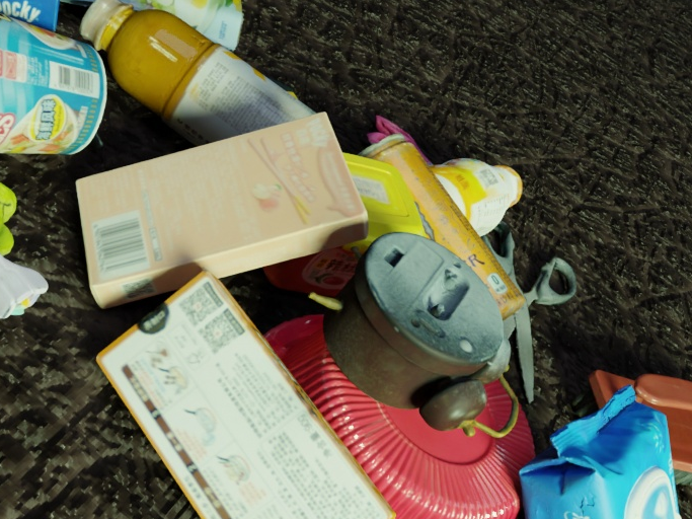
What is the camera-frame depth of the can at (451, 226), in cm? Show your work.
Opposite edges: (380, 140), (521, 307)
Actual span parallel to the image plane ~ 15.2 cm
Apparent span = sqrt((521 - 380)**2 + (307 - 140)**2) = 219 px
Focal length ~ 930 px
Depth = focal length * actual span / apparent span = 930 * 15.2 / 219 = 64.5 cm
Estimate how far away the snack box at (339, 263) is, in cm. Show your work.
Opposite edges: (390, 164), (300, 293)
Actual span parallel to the image plane ~ 10.2 cm
Apparent span = sqrt((390 - 300)**2 + (293 - 164)**2) = 157 px
Depth = focal length * actual span / apparent span = 930 * 10.2 / 157 = 60.4 cm
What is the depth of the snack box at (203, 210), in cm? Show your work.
Opposite edges: (83, 247), (350, 174)
Actual span parallel to the image plane ~ 16.0 cm
Apparent span = sqrt((350 - 83)**2 + (247 - 174)**2) = 277 px
Depth = focal length * actual span / apparent span = 930 * 16.0 / 277 = 53.7 cm
